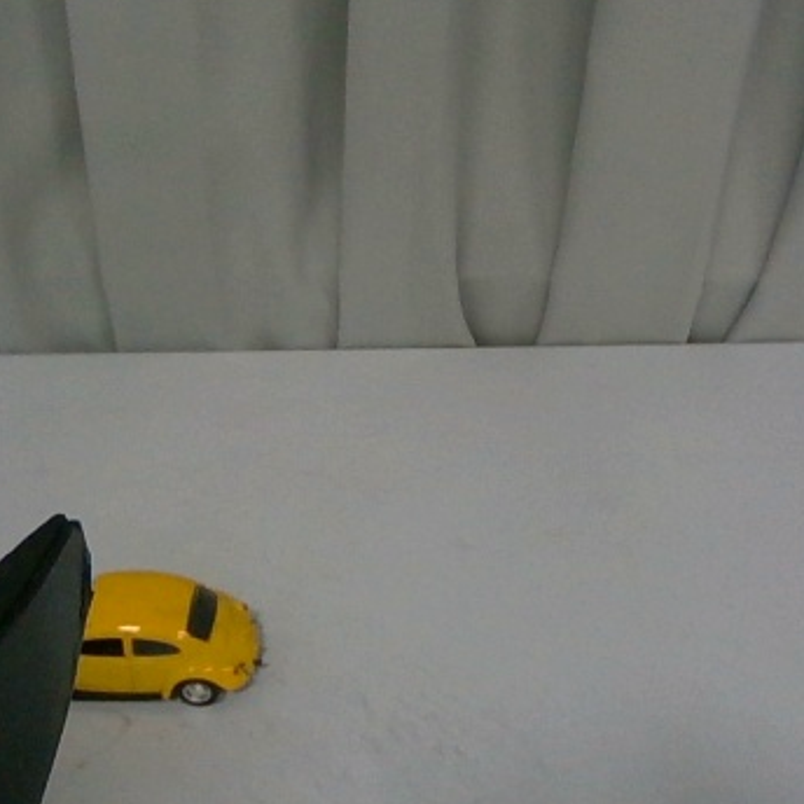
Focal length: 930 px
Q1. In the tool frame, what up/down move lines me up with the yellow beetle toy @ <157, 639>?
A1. 213 mm down

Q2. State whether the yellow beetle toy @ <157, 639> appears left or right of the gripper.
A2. left

